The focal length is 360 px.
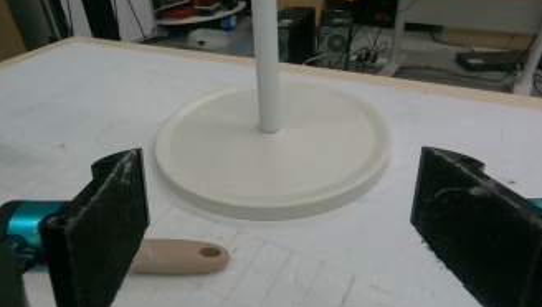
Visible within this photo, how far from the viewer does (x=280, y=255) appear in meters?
0.22

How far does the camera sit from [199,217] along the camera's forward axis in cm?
25.3

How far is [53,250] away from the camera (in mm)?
60

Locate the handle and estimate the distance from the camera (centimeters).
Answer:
(177,256), 20.7 centimeters

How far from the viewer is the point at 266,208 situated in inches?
9.64

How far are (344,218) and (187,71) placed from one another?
322 millimetres

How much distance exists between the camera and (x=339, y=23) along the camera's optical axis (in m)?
1.73

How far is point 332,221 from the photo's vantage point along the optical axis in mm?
247

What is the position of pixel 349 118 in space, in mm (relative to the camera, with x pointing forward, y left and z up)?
(337, -71, 33)

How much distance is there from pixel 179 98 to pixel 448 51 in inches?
94.62

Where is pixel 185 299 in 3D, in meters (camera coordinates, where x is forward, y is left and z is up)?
(0.198, 0.048, -0.082)

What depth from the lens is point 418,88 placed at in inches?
16.31

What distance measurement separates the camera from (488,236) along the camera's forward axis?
0.253ft

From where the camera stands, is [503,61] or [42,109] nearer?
[42,109]

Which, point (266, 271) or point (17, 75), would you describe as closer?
point (266, 271)

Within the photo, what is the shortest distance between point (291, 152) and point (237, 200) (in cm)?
6.9

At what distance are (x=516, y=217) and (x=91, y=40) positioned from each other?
0.74 meters

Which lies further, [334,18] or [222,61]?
[334,18]
